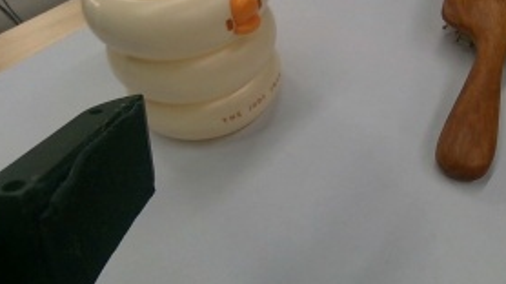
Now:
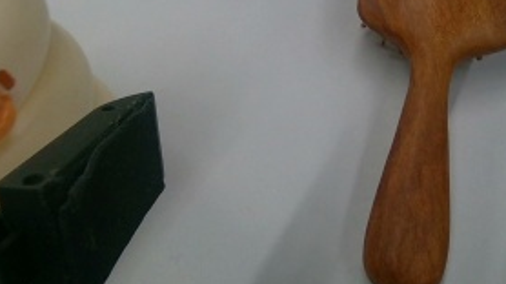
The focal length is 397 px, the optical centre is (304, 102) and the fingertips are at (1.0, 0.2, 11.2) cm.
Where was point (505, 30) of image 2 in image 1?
out of view
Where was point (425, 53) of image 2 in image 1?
[488, 38]
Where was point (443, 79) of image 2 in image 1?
[500, 55]
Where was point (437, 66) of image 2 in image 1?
[496, 47]
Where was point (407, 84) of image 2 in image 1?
[473, 60]
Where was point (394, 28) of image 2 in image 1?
[467, 23]
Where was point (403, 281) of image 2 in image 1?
[462, 162]
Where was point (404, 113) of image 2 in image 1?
[470, 74]
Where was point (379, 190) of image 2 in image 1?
[450, 114]
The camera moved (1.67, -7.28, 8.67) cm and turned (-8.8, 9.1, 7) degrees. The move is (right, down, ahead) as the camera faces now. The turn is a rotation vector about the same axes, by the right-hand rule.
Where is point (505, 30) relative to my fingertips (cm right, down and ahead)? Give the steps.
Match in image 1: out of view, so can't triangulate
Estimated depth ≈ 18.7 cm
Right of the camera = (x - centre x) × depth / focal length = (505 - 304) × 18.7 / 397 = 9.5 cm
Down from the camera = (y - centre y) × depth / focal length = (30 - 102) × 18.7 / 397 = -3.4 cm
Offset = (right, down, depth) - fingertips = (9.5, -3.4, 18.7) - (1.0, 0.2, 11.2) = (8.5, -3.6, 7.5) cm
If I closed now, would that point be between the fingertips? no
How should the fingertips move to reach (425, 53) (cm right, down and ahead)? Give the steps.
Match in image 1: (488, 38)
Lens distortion: small
Without the rotation = (488, 38) rotated by (8.8, -9.1, -7) degrees = (409, -39)
Shift in y = -39 - 53 = -92 px
Pixels from centre = -39 - 102 = -141 px
Depth = (focal length × move down - pixels from centre × move ahead) / shift = (397 × (-7.28) - (-141) × 8.67) / (-92) = (-2890.16 - (-1222.47)) / (-92) = -1667.69 / (-92) = 18.1 cm
Right of the camera = (x - centre x) × depth / focal length = (425 - 304) × 18.1 / 397 = 5.5 cm
Down from the camera = (y - centre y) × depth / focal length = (53 - 102) × 18.1 / 397 = -2.2 cm
Offset = (right, down, depth) - fingertips = (5.5, -2.2, 18.1) - (1.0, 0.2, 11.2) = (4.5, -2.4, 6.9) cm
If I closed now, would that point be between the fingertips? no
